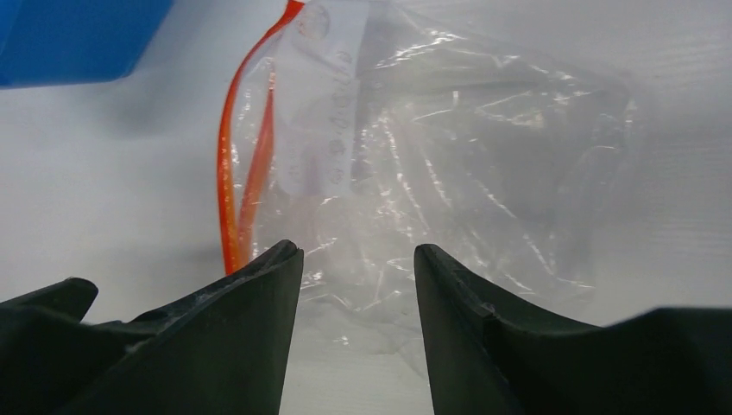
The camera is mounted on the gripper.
Prompt: How far does the point at (444, 336) lie from the point of view of this shot?
Response: Roughly 10.0 cm from the viewpoint.

Prompt: How far does the point at (566, 92) sit from the point at (356, 58)?
Response: That's roughly 14.1 cm.

Prompt: The point at (100, 237) is it farther from camera than the point at (566, 92)?
Response: Yes

Prompt: Quick sanity check: the point at (370, 258) more than 20 cm out from the camera?
Response: Yes

Prompt: What is the distance between the camera and the point at (440, 60)?
Response: I'd estimate 25.0 cm.

